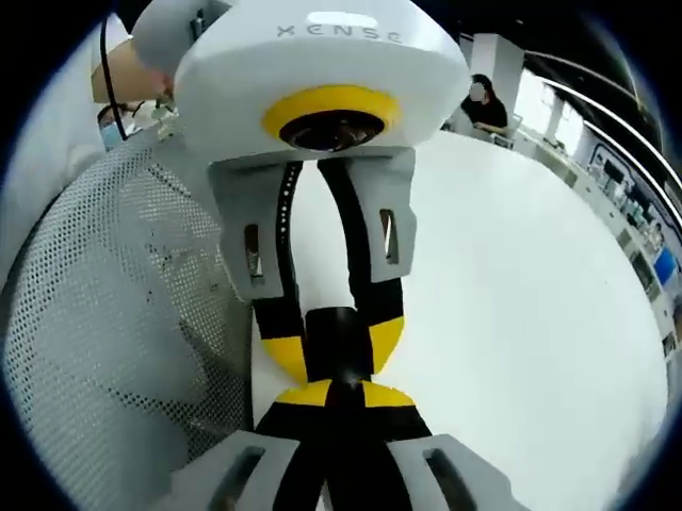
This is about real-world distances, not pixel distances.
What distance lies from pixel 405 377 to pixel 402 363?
0.01 meters

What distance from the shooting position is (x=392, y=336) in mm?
135

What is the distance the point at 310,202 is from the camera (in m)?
0.27

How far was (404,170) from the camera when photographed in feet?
0.29

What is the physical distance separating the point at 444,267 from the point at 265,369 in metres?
0.19

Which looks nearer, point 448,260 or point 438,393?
point 438,393

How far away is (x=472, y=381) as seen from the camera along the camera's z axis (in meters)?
0.14

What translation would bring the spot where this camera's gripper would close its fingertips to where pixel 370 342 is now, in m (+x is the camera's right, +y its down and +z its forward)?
(0.006, -0.011, 0.007)

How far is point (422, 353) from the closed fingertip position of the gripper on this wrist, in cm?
5.5

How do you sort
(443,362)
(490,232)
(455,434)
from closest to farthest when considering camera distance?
(455,434) → (443,362) → (490,232)

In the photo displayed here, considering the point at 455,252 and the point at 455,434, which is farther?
the point at 455,252

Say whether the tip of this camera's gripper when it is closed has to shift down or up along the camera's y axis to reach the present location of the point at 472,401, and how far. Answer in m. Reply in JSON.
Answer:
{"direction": "down", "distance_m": 0.042}

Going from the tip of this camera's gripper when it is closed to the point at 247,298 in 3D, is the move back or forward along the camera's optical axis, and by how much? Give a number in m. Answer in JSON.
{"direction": "back", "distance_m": 0.021}

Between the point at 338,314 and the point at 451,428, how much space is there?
12.0 cm

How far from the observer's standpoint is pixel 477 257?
221mm

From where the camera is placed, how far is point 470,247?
0.23 m

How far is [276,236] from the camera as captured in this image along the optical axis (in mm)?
99

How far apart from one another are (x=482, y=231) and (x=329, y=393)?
0.887 feet

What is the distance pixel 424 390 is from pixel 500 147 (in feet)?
3.18

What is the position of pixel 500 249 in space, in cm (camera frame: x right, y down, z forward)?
(19.8, -2.7, 23.1)

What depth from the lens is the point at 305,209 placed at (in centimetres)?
25.9

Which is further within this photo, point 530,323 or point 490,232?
point 490,232

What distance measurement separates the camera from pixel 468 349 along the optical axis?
0.504 feet

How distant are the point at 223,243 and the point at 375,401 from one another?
0.319 feet

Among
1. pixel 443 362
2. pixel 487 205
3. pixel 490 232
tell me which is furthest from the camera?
pixel 487 205

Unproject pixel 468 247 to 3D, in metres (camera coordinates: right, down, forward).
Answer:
(0.145, -0.028, 0.230)

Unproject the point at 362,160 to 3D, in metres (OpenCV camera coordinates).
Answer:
(0.008, -0.046, 0.085)
